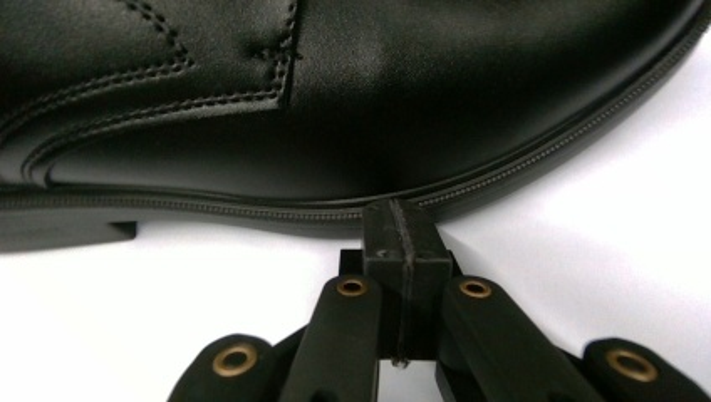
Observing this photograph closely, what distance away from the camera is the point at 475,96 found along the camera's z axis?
10.8 cm

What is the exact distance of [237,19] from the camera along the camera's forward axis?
80 millimetres

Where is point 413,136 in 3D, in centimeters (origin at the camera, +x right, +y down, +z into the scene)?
(1.5, -1.7, 9.6)

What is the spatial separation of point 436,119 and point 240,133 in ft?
0.171

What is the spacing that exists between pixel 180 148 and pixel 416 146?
0.202ft

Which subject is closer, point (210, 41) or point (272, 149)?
point (210, 41)

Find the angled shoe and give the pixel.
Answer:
(352, 92)

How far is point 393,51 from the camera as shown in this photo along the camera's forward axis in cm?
8.5

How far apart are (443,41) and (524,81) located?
2.4 centimetres

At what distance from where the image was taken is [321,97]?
8.7 cm

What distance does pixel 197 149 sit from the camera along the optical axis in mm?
111

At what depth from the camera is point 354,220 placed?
0.338 ft

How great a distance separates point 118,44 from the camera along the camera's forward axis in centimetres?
8.0

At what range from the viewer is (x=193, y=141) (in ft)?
0.302

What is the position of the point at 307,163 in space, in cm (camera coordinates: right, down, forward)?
(-1.5, -1.2, 11.3)

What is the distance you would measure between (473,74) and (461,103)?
1.3 cm
